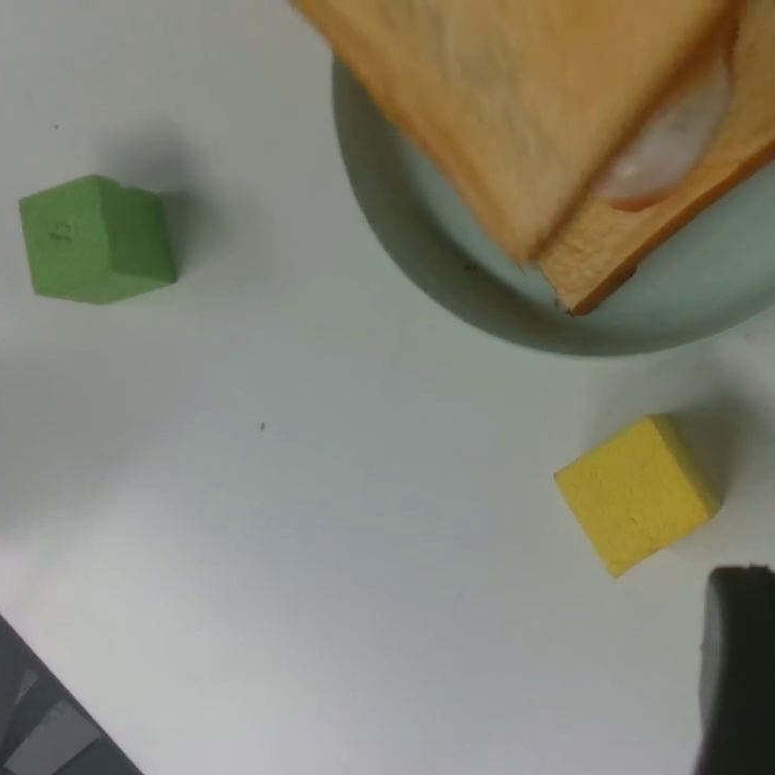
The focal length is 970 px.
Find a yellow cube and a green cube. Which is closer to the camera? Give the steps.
Yellow cube: pixel (637, 491), depth ~ 28.4 cm
Green cube: pixel (97, 238), depth ~ 33.9 cm
Compare the depths: 28.4 < 33.9
Closer: yellow cube
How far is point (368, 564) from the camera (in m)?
0.35
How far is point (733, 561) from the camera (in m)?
0.31
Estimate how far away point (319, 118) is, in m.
0.35
